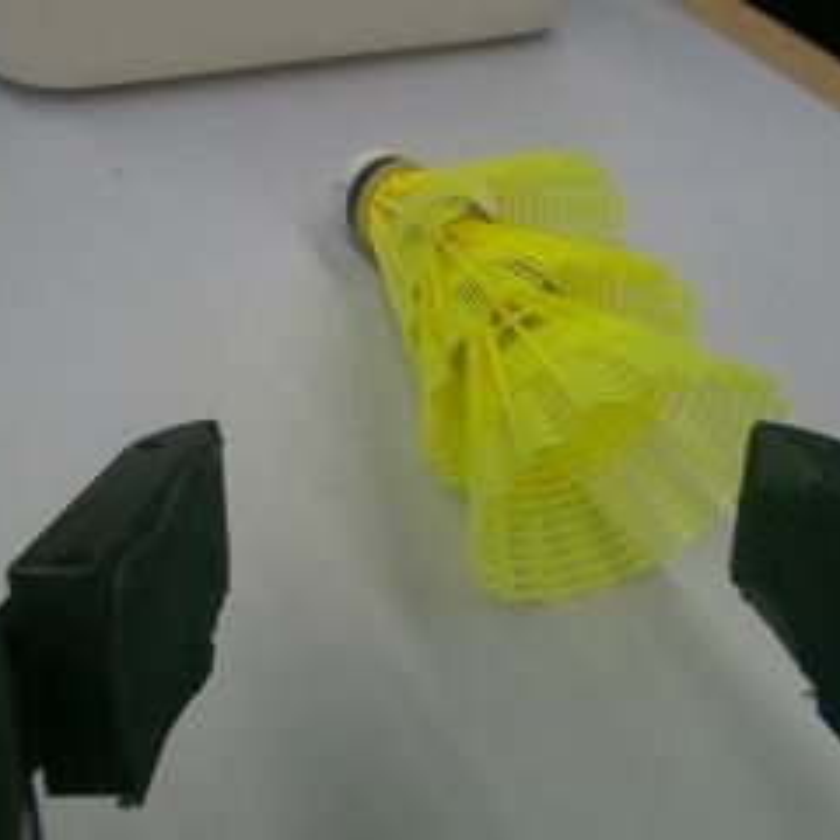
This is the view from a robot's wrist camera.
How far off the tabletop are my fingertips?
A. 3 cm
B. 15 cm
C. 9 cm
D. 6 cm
D

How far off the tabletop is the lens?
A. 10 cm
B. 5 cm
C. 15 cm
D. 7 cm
C

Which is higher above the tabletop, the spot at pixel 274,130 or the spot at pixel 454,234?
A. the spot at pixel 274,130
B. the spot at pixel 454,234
B

